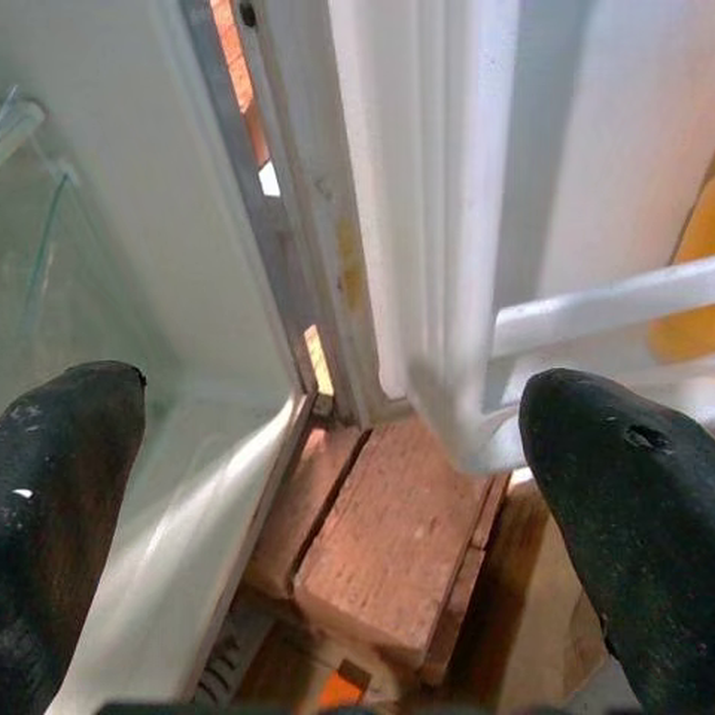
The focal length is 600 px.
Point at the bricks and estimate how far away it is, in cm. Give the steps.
Position in the image: (388, 542)
Edges: (335, 502), (460, 565)
Apparent size = √((460 − 335)² + (565 − 502)²) = 140 px
Real size ≈ 9.0 cm
Depth = focal length × real size / apparent size = 600 × 9.0 / 140 = 38.6 cm
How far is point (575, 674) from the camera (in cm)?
49.1
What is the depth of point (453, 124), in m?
0.151
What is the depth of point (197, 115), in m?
0.240
